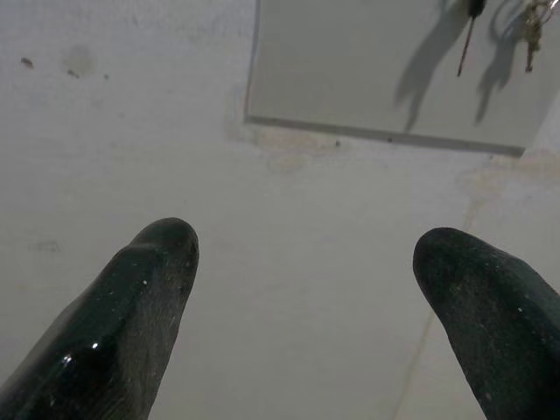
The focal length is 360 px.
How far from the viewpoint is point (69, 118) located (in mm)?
292

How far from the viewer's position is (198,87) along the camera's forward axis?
0.288 m

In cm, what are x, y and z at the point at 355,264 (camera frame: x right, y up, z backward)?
(8.0, -6.1, -39.4)

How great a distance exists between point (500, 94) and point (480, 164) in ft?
0.218

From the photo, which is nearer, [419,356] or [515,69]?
[515,69]

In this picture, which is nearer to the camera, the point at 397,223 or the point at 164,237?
the point at 164,237

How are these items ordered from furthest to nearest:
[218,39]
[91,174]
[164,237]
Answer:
[91,174] → [218,39] → [164,237]

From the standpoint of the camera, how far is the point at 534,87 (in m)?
0.308

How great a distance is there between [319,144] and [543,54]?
19.7 cm

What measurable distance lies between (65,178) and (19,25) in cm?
12.1

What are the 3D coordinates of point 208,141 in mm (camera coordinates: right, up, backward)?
(-65, 59, -311)

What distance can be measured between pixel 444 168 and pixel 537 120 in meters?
0.091

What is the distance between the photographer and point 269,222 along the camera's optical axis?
0.357 m

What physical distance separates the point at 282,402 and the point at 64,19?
0.502 m

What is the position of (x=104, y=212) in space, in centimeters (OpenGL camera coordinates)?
(-16.9, -0.3, -33.6)

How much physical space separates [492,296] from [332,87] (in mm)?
254

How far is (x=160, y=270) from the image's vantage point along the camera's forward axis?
0.073 meters

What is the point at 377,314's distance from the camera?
43.5cm

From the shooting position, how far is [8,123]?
11.41 inches

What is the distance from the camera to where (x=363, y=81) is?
0.294 meters

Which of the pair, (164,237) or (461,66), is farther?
(461,66)

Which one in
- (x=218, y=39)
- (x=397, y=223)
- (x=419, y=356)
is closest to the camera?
(x=218, y=39)

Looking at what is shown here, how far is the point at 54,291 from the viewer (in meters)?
0.378
